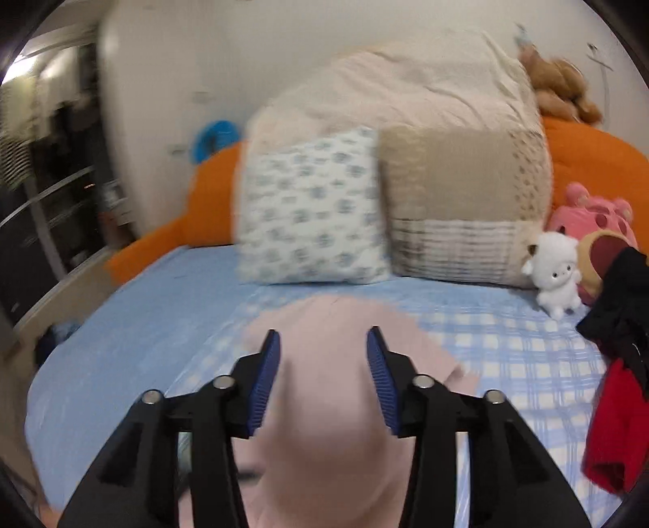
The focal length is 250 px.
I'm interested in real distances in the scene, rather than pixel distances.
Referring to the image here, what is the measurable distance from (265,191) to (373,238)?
0.291 meters

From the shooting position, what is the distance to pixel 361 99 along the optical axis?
621 millimetres

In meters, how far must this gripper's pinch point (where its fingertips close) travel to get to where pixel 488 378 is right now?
0.316

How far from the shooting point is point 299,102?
0.773 metres

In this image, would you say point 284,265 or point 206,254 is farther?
point 206,254

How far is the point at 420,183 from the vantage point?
45.3cm

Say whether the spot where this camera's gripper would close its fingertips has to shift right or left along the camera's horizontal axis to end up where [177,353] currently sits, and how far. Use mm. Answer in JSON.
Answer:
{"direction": "left", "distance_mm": 331}

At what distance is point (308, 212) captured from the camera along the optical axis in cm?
54.1

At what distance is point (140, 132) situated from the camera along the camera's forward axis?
94.7 cm

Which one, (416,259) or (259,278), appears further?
(259,278)

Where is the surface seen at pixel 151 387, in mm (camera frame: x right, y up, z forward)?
(-360, -243, 381)

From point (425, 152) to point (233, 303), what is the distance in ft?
1.873

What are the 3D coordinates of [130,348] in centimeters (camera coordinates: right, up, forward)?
(-51.6, -20.9, 48.7)

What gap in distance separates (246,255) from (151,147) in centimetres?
111.8

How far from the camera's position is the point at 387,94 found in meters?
0.587

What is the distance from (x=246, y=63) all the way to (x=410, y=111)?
36.40 inches

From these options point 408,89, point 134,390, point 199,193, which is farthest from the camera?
point 199,193

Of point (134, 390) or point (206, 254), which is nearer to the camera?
point (134, 390)

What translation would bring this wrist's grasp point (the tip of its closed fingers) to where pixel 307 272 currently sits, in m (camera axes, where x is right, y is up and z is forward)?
(-0.042, 0.031, 0.441)

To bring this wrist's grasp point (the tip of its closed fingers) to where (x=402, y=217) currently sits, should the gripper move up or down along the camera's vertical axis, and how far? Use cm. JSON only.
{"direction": "up", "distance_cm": 14.9}

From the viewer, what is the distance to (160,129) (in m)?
1.065

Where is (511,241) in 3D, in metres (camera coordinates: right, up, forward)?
(0.366, 0.056, 0.387)

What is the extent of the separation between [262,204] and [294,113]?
44.2 cm

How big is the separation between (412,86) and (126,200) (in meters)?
1.553

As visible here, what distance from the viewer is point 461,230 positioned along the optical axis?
0.428 metres

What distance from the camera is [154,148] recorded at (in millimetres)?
1068

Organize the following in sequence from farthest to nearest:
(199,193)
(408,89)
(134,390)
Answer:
(199,193) > (408,89) > (134,390)
